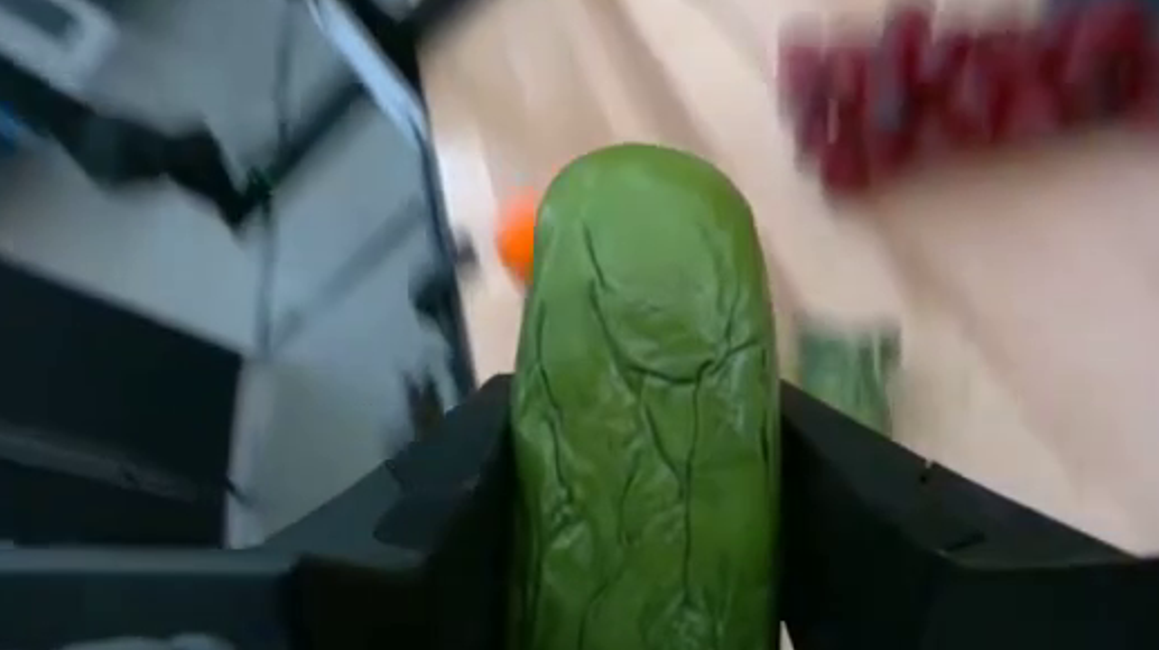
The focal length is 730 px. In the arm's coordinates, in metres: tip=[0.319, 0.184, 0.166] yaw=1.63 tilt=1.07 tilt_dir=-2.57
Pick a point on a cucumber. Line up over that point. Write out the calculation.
Cucumber: at (644, 391)
Going straight down, the gripper lands at: (971, 549)
Gap right in the picture ≈ 0.018 m (as if seen from straight overhead; perspective puts the point's pixel left of the landing spot)
Gap up in the picture ≈ -0.009 m (as if seen from straight overhead; perspective puts the point's pixel above the landing spot)
Picture right, in the arm's axes = (cos(yaw), sin(yaw)) = (cos(1.63), sin(1.63)) = (-0.059, 0.998)
Picture up, in the arm's axes = (-sin(yaw), cos(yaw)) = (-0.998, -0.059)
Move = gap right · picture right + gap up · picture up = 0.018 · (-0.059, 0.998) + (-0.009) · (-0.998, -0.059) = (0.008, 0.018) m
Goal = tip + move = (0.319, 0.184) + (0.008, 0.018) = (0.327, 0.202) m
Length of the move = √(0.008² + 0.018²) = 0.01970 m
Lined up before the move (within 0.02 m)? 0.01970 < 0.02, so yes
